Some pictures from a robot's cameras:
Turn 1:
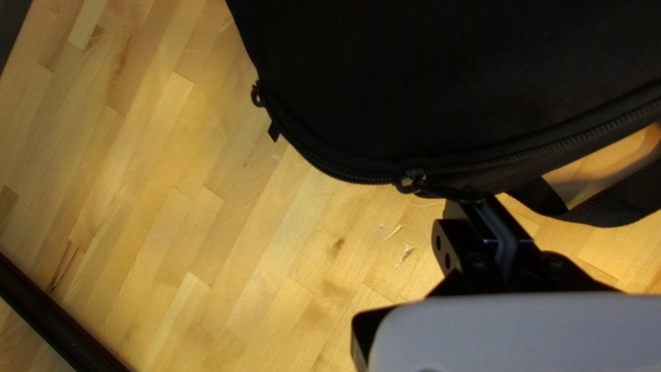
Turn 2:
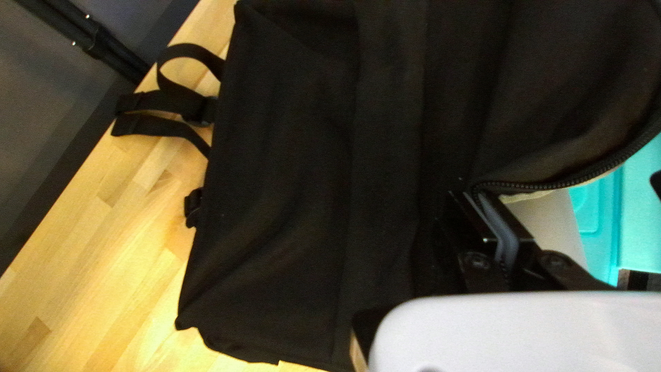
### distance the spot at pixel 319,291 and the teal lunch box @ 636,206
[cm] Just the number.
19.1

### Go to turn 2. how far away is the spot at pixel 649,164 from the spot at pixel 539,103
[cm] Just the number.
10.2

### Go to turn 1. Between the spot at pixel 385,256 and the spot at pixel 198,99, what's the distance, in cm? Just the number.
22.1

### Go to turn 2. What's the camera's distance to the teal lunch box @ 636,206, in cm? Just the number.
20.4

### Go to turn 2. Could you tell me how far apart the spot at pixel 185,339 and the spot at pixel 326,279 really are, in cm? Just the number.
19.7

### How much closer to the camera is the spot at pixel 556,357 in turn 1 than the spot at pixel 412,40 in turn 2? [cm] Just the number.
15.1

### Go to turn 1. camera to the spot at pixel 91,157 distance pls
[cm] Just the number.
37.3

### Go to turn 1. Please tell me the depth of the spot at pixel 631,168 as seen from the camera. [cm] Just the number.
23.9

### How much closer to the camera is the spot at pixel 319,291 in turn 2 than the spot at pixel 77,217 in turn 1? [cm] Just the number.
14.4

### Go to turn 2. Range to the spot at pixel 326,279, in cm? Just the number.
23.2

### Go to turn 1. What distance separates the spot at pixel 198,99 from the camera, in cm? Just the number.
33.7

